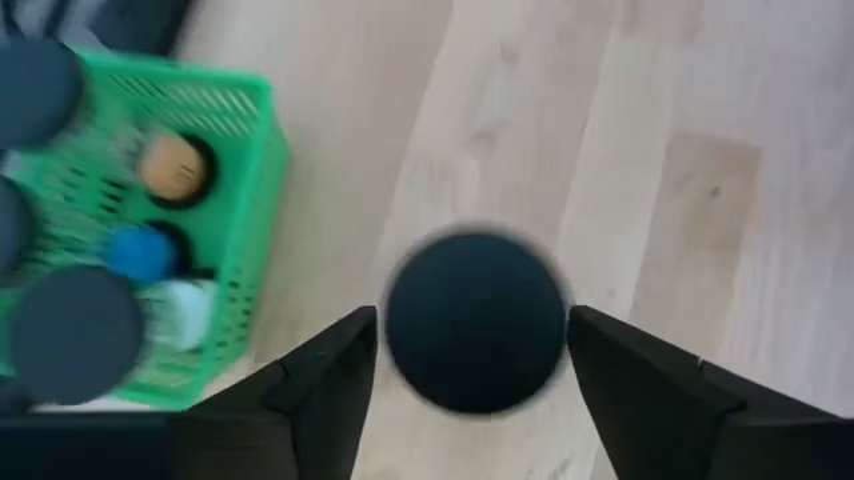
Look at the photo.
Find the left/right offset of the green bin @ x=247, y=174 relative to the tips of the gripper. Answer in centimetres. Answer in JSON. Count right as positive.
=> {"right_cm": -8.7}
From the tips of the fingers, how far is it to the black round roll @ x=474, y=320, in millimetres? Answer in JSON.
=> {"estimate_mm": 12}
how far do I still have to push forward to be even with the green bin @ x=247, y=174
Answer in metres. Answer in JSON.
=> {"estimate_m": 0.083}
